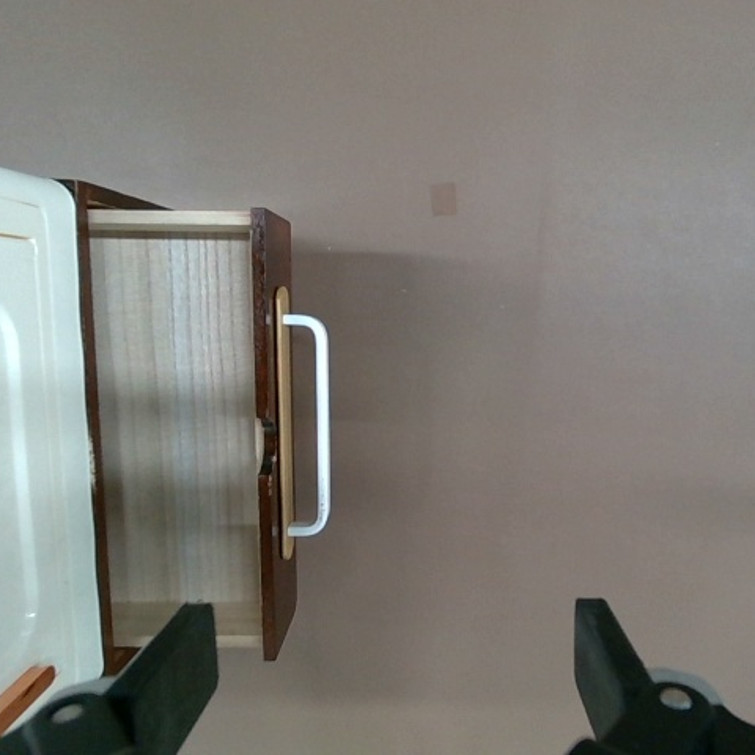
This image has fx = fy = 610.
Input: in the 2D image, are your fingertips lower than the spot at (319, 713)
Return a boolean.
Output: False.
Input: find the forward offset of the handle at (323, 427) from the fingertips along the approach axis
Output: 322mm.
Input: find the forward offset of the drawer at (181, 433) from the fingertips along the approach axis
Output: 294mm.
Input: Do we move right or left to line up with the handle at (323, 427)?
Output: Left.
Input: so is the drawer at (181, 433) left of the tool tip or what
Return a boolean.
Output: True
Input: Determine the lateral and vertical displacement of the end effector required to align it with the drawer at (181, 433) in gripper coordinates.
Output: Left 177mm, down 32mm.
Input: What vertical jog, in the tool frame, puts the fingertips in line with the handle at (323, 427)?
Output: Down 34mm.
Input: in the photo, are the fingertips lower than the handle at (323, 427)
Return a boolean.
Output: True.
